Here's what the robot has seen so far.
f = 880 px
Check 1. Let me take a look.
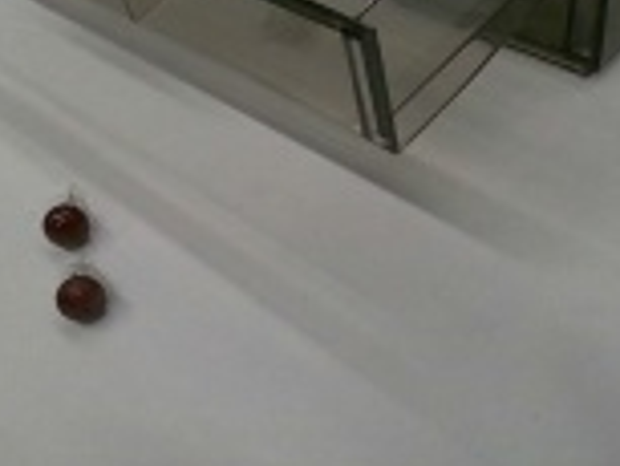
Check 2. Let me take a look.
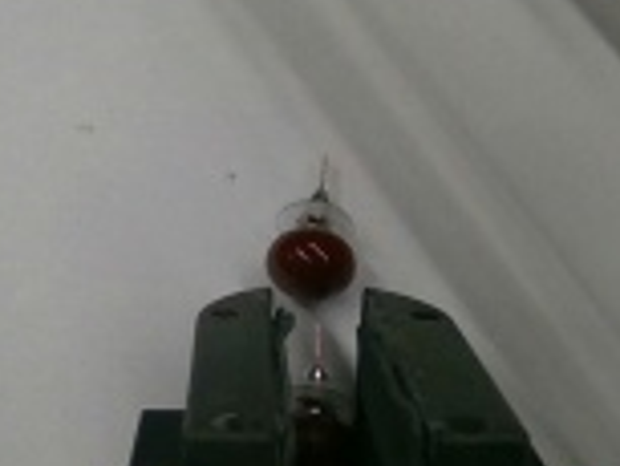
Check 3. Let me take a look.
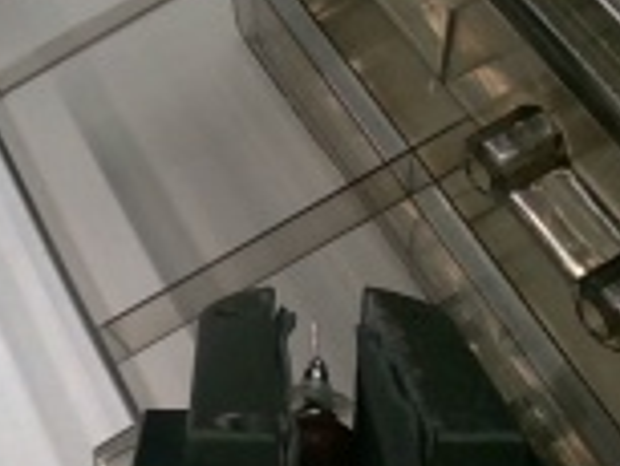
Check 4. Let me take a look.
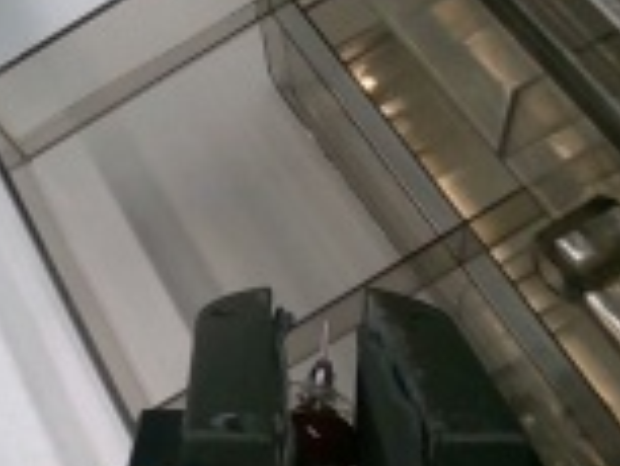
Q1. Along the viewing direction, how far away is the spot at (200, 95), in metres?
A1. 0.240 m.

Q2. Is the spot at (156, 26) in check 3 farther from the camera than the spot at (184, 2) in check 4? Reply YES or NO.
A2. YES.

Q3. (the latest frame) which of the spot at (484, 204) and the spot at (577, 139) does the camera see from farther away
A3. The spot at (484, 204).

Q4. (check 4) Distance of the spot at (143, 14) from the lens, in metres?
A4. 0.177 m.

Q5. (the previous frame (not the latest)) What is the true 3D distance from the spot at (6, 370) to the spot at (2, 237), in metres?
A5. 0.037 m.

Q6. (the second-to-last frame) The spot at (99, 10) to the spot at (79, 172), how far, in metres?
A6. 0.052 m.

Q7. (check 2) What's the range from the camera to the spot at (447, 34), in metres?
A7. 0.134 m.

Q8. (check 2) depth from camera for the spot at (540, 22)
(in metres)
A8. 0.135 m.

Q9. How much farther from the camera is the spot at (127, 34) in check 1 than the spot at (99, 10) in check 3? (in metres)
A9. 0.070 m.

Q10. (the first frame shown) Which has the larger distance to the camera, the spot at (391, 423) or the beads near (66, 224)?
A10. The beads near (66, 224).

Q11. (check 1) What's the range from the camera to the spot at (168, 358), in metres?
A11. 0.188 m.

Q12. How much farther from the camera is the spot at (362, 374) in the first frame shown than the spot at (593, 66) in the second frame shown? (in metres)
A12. 0.046 m.

